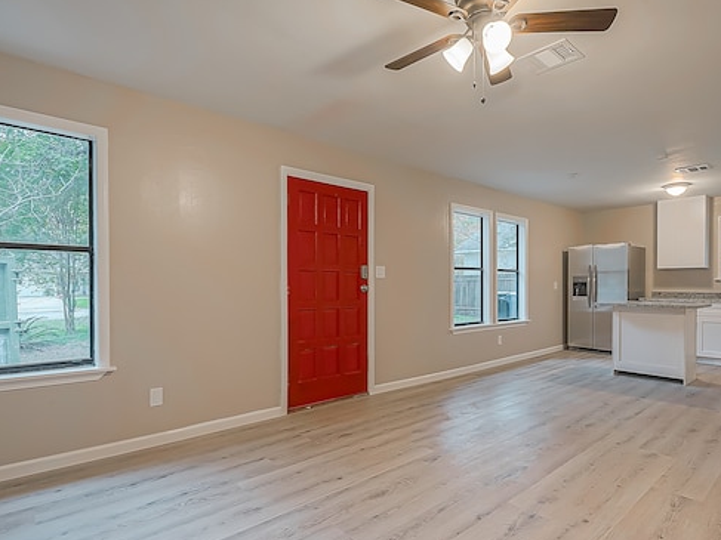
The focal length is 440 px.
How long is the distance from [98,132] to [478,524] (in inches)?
129

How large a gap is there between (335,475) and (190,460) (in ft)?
3.28

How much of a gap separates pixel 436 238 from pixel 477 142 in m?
1.42

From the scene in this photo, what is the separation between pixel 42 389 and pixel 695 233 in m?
7.74

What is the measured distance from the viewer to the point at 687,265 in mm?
6251

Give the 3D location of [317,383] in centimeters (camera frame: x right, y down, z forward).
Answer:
(-38, 106, 415)

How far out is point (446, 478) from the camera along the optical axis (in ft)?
8.44

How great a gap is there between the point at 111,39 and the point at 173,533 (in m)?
2.57

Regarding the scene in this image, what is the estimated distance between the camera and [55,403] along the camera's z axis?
114 inches

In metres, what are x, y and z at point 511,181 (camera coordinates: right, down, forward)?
(1.95, -1.14, 5.55)

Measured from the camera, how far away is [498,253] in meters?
6.19

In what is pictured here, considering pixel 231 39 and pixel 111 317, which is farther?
pixel 111 317

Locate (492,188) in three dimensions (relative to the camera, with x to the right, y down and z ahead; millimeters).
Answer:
(1823, -1117, 5952)

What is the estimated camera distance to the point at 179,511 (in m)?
2.34

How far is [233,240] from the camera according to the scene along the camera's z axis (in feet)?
12.0

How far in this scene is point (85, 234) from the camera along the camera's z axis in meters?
3.12

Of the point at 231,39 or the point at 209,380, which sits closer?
the point at 231,39

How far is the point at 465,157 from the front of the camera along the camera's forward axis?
4.56 meters

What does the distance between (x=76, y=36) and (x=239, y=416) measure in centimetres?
274

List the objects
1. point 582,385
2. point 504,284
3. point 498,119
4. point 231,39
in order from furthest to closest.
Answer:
point 504,284 → point 582,385 → point 498,119 → point 231,39

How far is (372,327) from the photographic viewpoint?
4.56 metres

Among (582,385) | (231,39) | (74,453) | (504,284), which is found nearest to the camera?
(231,39)
